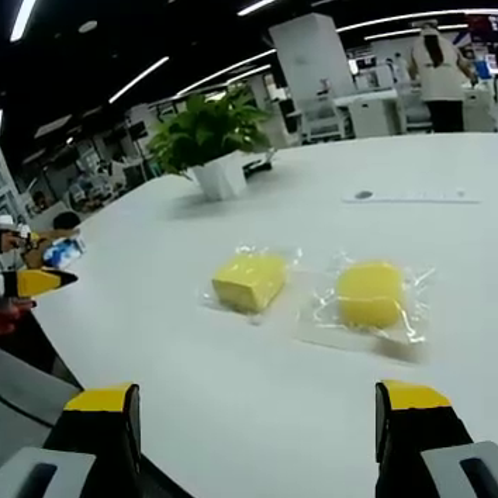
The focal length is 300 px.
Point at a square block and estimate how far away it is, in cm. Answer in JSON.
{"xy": [249, 282], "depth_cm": 39.1}
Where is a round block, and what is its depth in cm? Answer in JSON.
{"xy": [370, 296], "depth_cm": 29.5}
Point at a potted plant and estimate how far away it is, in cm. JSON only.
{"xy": [210, 147], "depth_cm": 80.3}
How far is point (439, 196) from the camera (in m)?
0.498
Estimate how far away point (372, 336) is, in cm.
29.3
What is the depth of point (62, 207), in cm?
253.9
